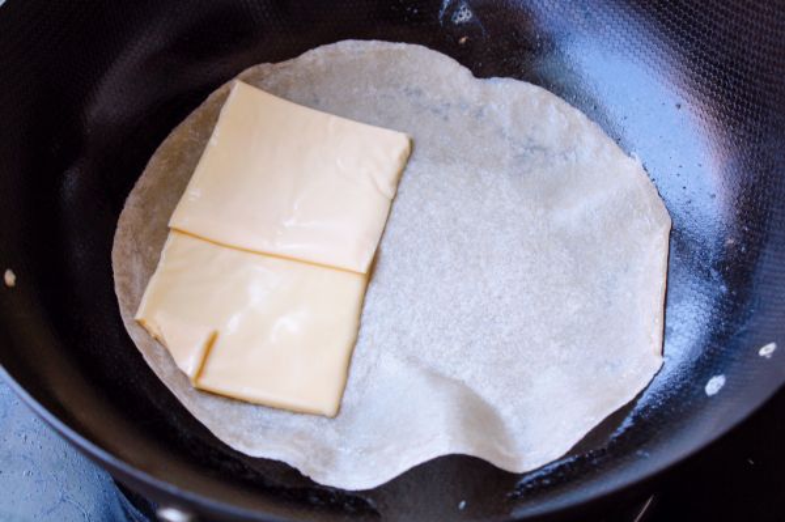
How far off is the flour tortilla seen at x=450, y=274 from whoever took this picture?
A: 549mm
B: 817mm
=> A
distance camera the square cheese slice seen at x=295, y=181
A: 814mm
B: 1707mm
C: 562mm
D: 1179mm
=> C
How far away from the viewer does the point at x=407, y=212 sit?
A: 339mm
B: 1574mm
C: 944mm
D: 566mm
=> D
For this image, is the point at x=153, y=233 less than 300mm away from the camera?
A: Yes
B: No
=> B
